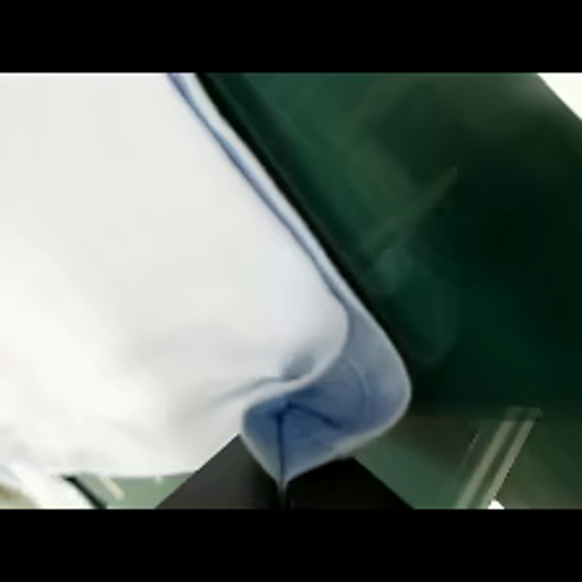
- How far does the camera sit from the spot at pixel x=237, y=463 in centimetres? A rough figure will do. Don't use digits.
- thirteen centimetres
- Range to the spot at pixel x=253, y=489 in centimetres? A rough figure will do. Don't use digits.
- twelve centimetres
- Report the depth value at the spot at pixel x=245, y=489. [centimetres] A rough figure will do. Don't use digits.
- twelve centimetres
